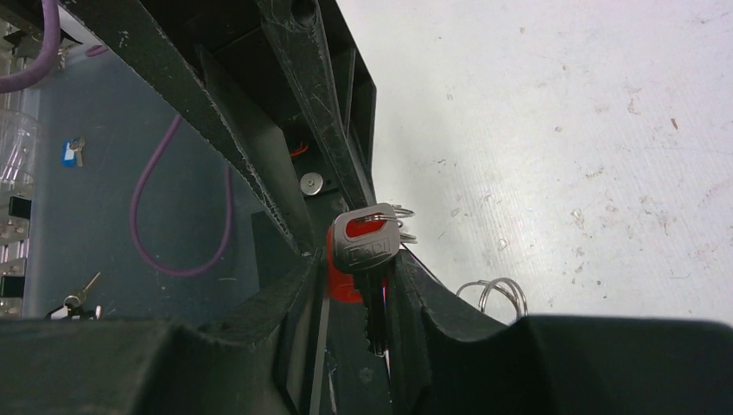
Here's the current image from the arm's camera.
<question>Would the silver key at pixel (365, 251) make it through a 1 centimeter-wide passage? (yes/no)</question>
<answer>no</answer>
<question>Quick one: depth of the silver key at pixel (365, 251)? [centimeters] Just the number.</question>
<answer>11.9</answer>
